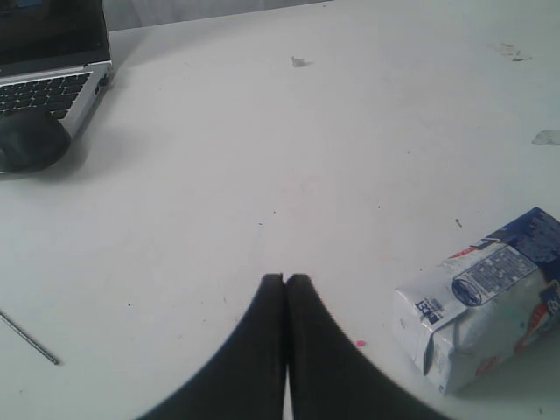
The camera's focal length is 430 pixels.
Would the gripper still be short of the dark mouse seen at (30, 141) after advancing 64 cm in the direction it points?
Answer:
Nope.
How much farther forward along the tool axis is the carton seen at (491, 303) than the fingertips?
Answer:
About 6.1 cm.
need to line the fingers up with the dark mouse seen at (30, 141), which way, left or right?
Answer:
Left.
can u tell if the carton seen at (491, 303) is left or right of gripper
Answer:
Right.
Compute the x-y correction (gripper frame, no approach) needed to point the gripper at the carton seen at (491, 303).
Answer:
Right: 9.2 cm, down: 4.2 cm.
